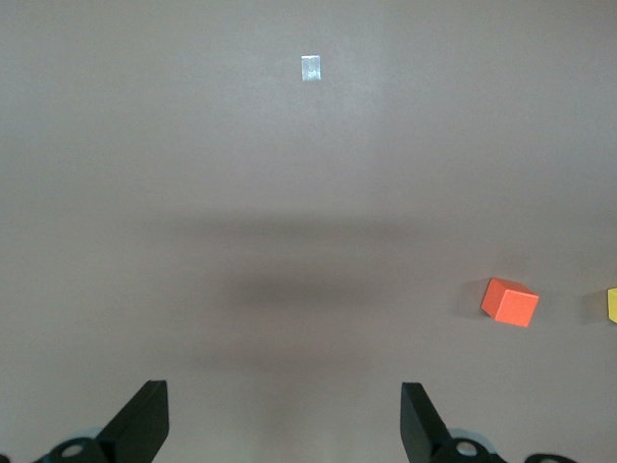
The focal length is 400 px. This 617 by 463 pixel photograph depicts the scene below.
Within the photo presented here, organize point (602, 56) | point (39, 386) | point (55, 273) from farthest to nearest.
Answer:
point (39, 386) → point (55, 273) → point (602, 56)

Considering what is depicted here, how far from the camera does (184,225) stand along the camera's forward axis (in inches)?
22.16

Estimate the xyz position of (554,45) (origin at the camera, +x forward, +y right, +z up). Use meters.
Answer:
(0.507, 0.316, 0.239)

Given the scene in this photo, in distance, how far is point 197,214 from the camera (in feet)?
1.834

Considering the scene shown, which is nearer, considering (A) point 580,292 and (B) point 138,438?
(B) point 138,438

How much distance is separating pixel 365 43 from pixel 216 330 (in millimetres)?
456

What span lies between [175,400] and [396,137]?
0.527m

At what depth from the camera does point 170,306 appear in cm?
59.1

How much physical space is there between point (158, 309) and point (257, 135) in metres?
0.299

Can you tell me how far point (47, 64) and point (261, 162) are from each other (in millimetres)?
300

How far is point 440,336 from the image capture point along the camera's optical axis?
60.2cm

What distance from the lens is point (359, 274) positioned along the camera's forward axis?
57.9cm

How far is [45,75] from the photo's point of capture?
1.695 feet

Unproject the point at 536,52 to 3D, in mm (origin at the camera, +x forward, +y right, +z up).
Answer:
(509, 295, 231)

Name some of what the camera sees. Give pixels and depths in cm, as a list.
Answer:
- orange cube (511, 303): 53.8 cm

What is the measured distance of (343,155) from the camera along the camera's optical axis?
0.540 metres

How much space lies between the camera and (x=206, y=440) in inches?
25.44

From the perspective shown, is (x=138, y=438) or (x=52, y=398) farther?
(x=52, y=398)
